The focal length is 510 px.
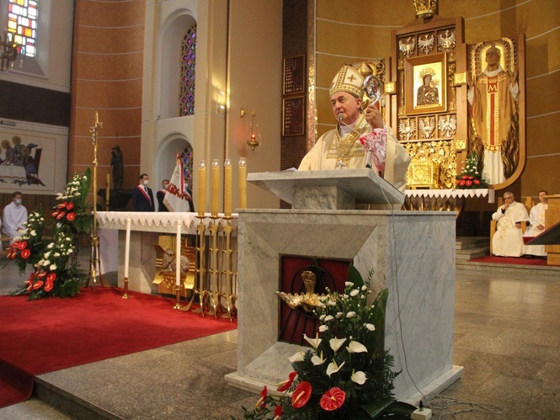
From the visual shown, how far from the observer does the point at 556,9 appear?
10.5m

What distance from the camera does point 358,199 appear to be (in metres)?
2.83

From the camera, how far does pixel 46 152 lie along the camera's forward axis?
13560 mm

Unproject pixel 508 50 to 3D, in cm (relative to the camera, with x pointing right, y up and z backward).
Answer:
(480, 337, -1069)

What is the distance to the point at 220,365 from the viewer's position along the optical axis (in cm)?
312

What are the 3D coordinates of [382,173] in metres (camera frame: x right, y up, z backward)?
(0.59, 0.21, -2.91)

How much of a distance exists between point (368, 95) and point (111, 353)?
2.35 metres

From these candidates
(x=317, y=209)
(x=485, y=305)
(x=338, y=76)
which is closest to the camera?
(x=317, y=209)

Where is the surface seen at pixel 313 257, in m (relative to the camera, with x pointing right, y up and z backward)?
(0.17, -0.24, -2.58)

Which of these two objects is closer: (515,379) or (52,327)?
(515,379)

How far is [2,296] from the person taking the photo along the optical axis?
18.5 ft

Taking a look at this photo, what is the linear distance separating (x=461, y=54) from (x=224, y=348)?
9.64 meters

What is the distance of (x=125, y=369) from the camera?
121 inches

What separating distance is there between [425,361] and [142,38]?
526 inches

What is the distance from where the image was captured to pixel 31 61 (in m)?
13.4

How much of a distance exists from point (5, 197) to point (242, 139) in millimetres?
6268

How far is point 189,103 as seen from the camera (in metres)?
12.1

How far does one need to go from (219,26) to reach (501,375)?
9816mm

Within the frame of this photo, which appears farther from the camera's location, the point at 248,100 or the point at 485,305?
the point at 248,100

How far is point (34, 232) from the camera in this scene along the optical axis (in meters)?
5.86

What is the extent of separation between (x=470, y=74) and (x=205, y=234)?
8414 mm

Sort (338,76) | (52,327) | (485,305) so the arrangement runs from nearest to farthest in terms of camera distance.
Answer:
1. (338,76)
2. (52,327)
3. (485,305)

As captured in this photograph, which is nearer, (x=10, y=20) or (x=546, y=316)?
(x=546, y=316)
